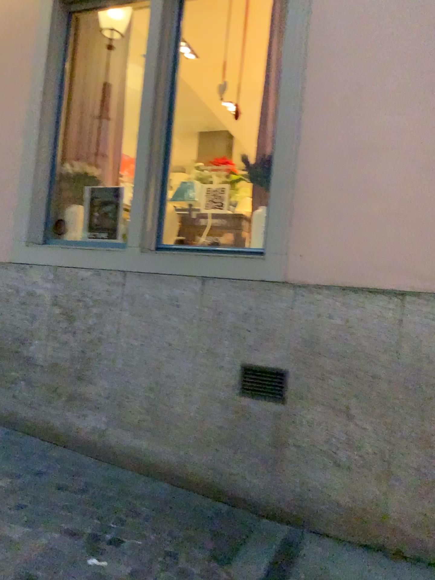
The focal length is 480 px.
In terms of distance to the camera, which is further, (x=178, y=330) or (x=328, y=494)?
(x=178, y=330)

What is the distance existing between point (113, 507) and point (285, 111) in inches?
102

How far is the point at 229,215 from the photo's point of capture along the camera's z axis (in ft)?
13.8

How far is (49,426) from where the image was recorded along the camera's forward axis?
350 cm

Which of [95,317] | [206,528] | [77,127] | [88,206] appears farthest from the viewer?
[77,127]

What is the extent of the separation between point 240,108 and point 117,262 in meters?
1.57

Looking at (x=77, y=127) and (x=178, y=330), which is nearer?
(x=178, y=330)

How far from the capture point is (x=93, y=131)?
13.8 ft

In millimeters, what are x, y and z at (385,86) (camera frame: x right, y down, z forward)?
(994, -1166, 2826)

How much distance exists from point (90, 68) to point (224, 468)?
3526mm

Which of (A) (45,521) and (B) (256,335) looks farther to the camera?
(B) (256,335)

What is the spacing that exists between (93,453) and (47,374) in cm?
69

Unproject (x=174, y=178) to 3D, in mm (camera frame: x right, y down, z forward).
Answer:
(-363, -902, 4125)

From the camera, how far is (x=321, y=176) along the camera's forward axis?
116 inches

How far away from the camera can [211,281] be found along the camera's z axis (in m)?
3.14

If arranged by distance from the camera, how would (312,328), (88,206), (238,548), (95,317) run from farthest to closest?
(88,206) → (95,317) → (312,328) → (238,548)

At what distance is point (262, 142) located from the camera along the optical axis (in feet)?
12.3

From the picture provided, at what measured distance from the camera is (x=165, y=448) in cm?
314

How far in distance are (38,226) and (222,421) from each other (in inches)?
84.2

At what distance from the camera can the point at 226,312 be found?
121 inches

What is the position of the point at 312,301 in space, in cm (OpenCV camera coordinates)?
(58, 11, 288)

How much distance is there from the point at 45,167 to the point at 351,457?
123 inches

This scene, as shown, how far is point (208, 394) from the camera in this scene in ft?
10.1
